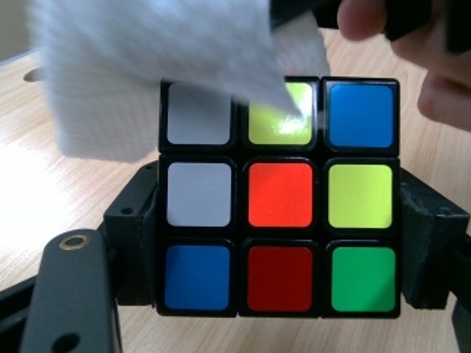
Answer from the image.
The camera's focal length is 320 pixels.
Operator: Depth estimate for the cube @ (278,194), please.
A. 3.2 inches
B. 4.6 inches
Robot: A.
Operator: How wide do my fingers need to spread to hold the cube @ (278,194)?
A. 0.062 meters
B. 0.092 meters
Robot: A.
